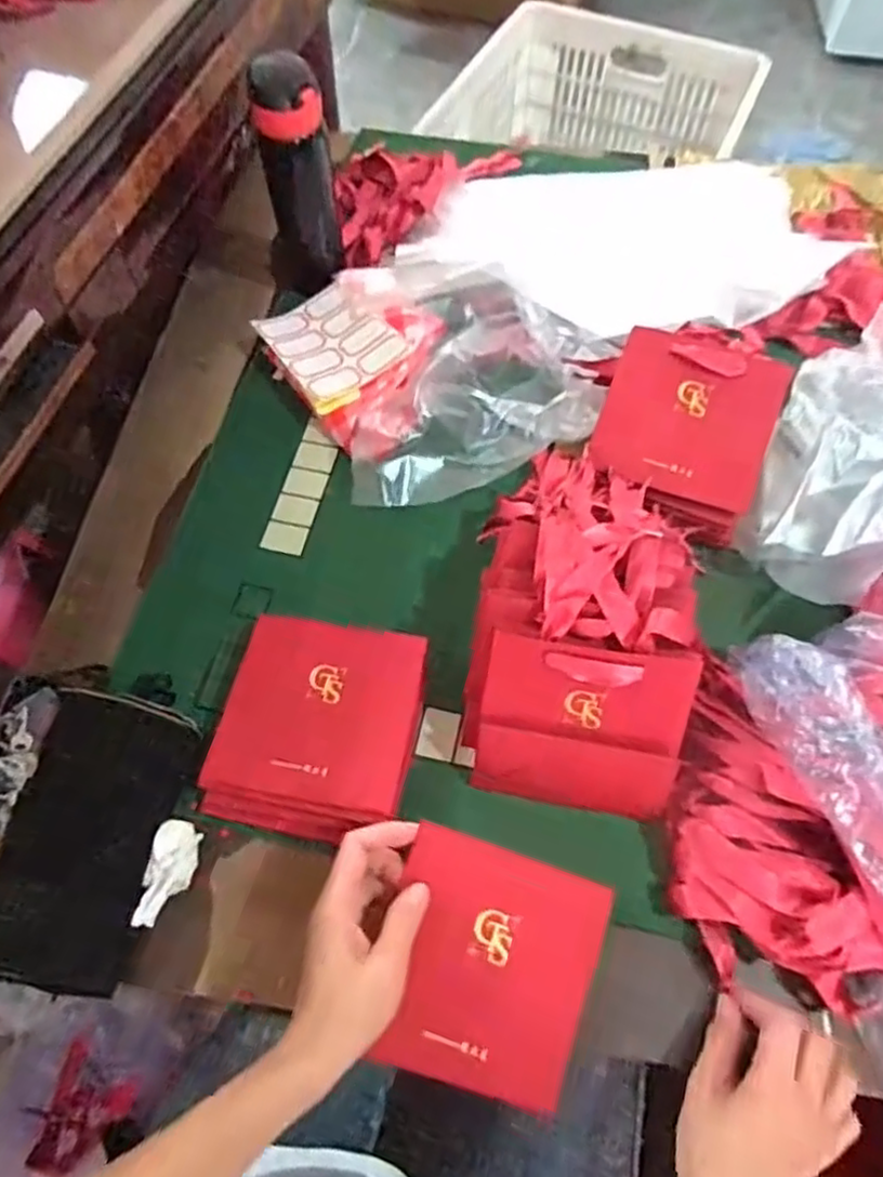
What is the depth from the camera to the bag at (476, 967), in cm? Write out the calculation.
Opposite edges: (519, 854), (450, 1086)
Actual size across the view ≈ 15.3 cm
Apparent size = √((519 - 450)² + (1086 - 854)²) = 242 px
Focal length ≈ 710 px
Depth = focal length · actual size / apparent size = 710 · 15.3 / 242 = 44.9 cm
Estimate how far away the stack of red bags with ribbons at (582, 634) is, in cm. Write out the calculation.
Opposite edges: (584, 452), (542, 803)
Actual size across the view ≈ 26.3 cm
Apparent size = √((584 - 542)² + (803 - 452)²) = 354 px
Depth = focal length · actual size / apparent size = 710 · 26.3 / 354 = 52.7 cm
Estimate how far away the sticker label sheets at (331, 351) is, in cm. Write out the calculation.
Opposite edges: (267, 349), (394, 282)
Actual size across the view ≈ 14.2 cm
Apparent size = √((394 - 267)² + (349 - 282)²) = 144 px
Depth = focal length · actual size / apparent size = 710 · 14.2 / 144 = 70.0 cm
